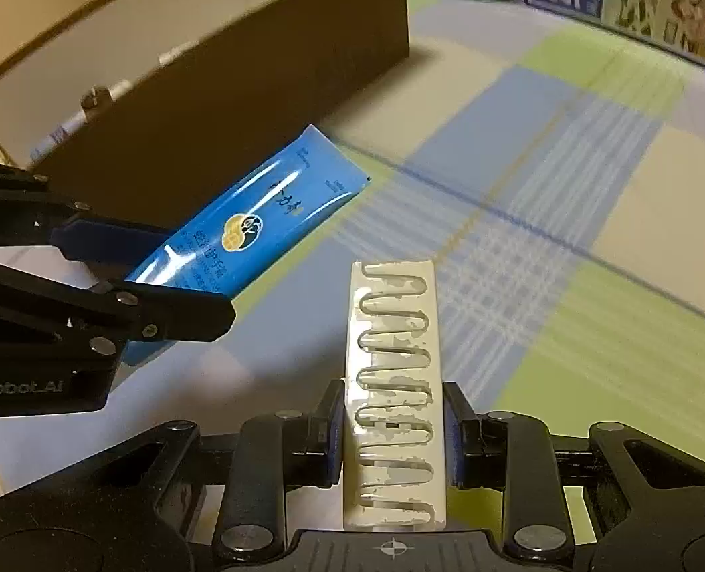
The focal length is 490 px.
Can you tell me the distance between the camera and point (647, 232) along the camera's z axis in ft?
0.93

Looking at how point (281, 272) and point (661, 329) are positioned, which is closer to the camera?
point (661, 329)

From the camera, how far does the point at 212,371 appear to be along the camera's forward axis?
0.27 m

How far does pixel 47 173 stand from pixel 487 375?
0.854 ft

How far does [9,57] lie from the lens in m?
0.35

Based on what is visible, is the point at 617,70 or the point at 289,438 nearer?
the point at 289,438

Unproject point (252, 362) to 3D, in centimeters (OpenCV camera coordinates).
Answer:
(-5.6, 4.2, 27.3)

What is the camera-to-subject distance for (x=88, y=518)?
58 mm

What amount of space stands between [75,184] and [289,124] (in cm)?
17.6

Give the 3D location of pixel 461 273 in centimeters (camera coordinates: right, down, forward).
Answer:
(6.4, -0.7, 28.8)

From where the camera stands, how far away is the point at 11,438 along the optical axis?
256 mm

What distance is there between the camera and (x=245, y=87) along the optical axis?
0.31 metres

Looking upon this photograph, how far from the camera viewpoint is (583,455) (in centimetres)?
8.4

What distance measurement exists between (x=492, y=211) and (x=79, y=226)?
0.24 metres

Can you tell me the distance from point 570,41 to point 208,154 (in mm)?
365

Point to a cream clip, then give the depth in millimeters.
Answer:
(394,393), 124 millimeters

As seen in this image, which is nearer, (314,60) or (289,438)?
(289,438)

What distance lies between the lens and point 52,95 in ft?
1.33
